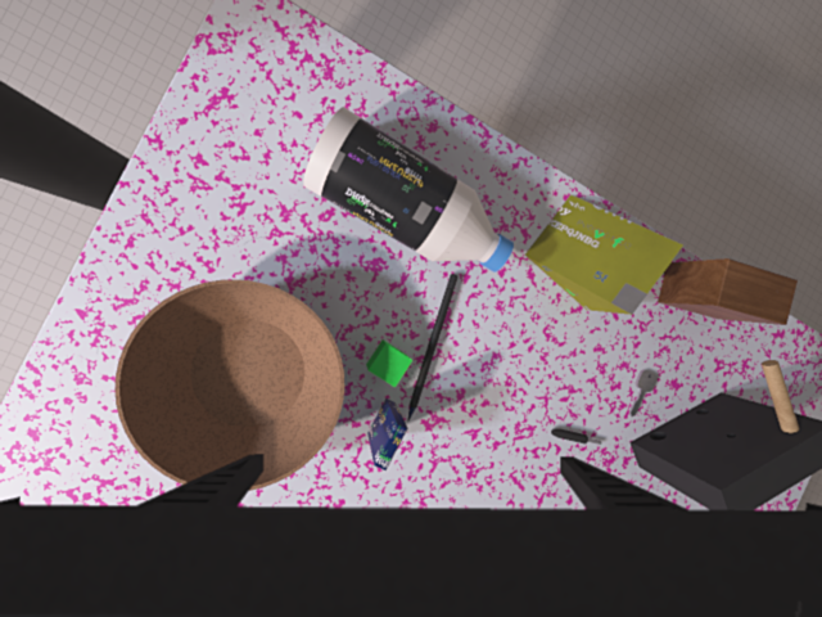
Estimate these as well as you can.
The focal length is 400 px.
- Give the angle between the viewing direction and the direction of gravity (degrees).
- 11°
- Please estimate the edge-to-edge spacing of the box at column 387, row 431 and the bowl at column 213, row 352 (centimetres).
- 3.7 centimetres
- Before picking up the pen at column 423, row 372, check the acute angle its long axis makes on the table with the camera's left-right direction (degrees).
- 72°
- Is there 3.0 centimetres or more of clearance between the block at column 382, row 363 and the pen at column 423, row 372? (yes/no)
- no
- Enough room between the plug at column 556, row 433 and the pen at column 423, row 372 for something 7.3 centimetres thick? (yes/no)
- yes
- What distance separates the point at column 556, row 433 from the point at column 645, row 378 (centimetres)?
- 11.2 centimetres
